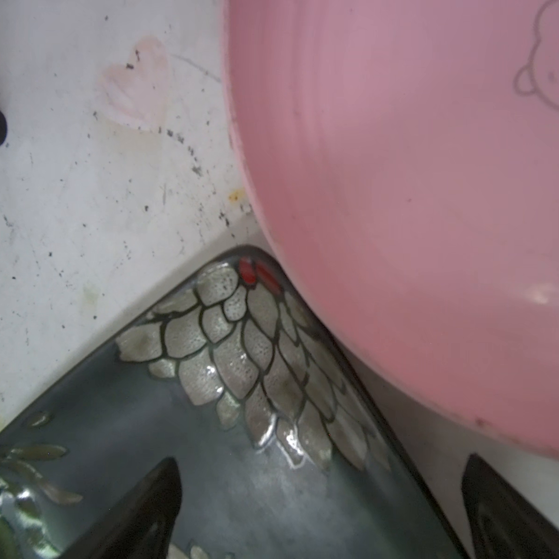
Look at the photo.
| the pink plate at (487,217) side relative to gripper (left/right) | right |
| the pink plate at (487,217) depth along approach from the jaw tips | 0.034 m |
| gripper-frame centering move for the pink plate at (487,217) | right 0.051 m, then up 0.064 m |
